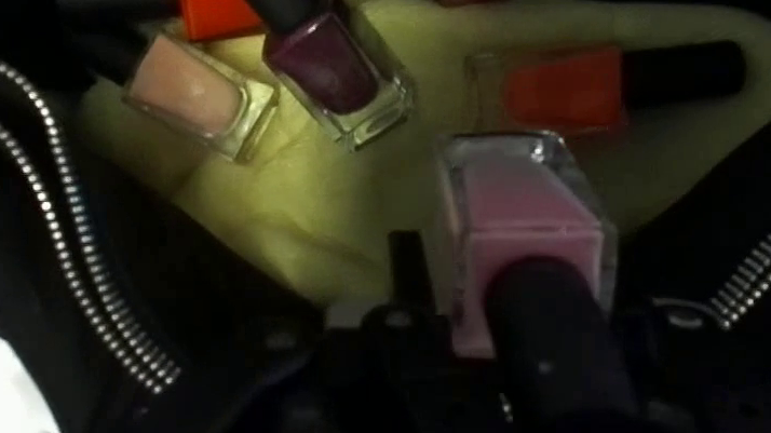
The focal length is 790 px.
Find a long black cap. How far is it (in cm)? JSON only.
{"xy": [691, 72], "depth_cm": 23.8}
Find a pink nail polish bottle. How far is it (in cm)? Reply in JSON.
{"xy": [518, 202], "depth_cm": 14.6}
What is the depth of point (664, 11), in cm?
24.7
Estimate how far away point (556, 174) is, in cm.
15.8
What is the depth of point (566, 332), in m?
0.120
